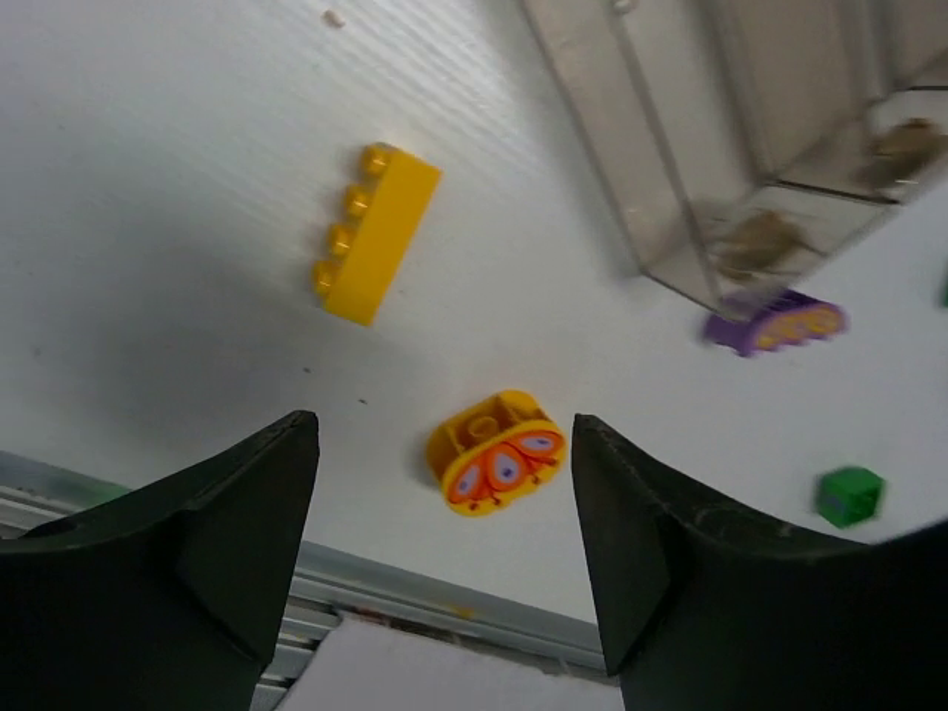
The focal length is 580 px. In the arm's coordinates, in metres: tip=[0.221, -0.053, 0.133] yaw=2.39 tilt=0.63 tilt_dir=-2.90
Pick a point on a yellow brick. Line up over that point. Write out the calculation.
Yellow brick: pixel (387, 203)
Where the gripper would land: (368, 330)
Offset right in the picture ≈ 0.008 m
Offset up in the picture ≈ 0.047 m
Picture right, in the arm's axes = (cos(yaw), sin(yaw)) = (cos(2.39), sin(2.39)) = (-0.731, 0.683)
Picture up, in the arm's axes = (-sin(yaw), cos(yaw)) = (-0.683, -0.731)
Move = offset right * picture right + offset up * picture up = 0.008 * (-0.731, 0.683) + 0.047 * (-0.683, -0.731) = (-0.038, -0.029) m
New position = tip + move = (0.221, -0.053) + (-0.038, -0.029) = (0.183, -0.082) m
Length of the move = sqrt((-0.038)^2 + (-0.029)^2) = 0.048 m
Lined up to begin with (within 0.02 m)? 0.048 >= 0.02, so no
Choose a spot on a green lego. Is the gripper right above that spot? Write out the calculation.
Green lego: pixel (850, 489)
Where the gripper would land: (368, 330)
Offset right in the picture ≈ 0.311 m
Offset up in the picture ≈ -0.146 m
Picture right, in the arm's axes = (cos(yaw), sin(yaw)) = (cos(2.39), sin(2.39)) = (-0.731, 0.683)
Picture up, in the arm's axes = (-sin(yaw), cos(yaw)) = (-0.683, -0.731)
Move = offset right * picture right + offset up * picture up = 0.311 * (-0.731, 0.683) + (-0.146) * (-0.683, -0.731) = (-0.128, 0.319) m
New position = tip + move = (0.221, -0.053) + (-0.128, 0.319) = (0.093, 0.266) m
Length of the move = sqrt((-0.128)^2 + 0.319^2) = 0.344 m
Lined up (within 0.02 m)? 0.344 >= 0.02, so no
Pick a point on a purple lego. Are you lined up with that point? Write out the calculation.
Purple lego: pixel (794, 319)
Where the gripper would land: (368, 330)
Offset right in the picture ≈ 0.208 m
Offset up in the picture ≈ -0.015 m
Picture right, in the arm's axes = (cos(yaw), sin(yaw)) = (cos(2.39), sin(2.39)) = (-0.731, 0.683)
Picture up, in the arm's axes = (-sin(yaw), cos(yaw)) = (-0.683, -0.731)
Move = offset right * picture right + offset up * picture up = 0.208 * (-0.731, 0.683) + (-0.015) * (-0.683, -0.731) = (-0.142, 0.153) m
New position = tip + move = (0.221, -0.053) + (-0.142, 0.153) = (0.079, 0.100) m
Length of the move = sqrt((-0.142)^2 + 0.153^2) = 0.209 m
Lined up (within 0.02 m)? 0.209 >= 0.02, so no
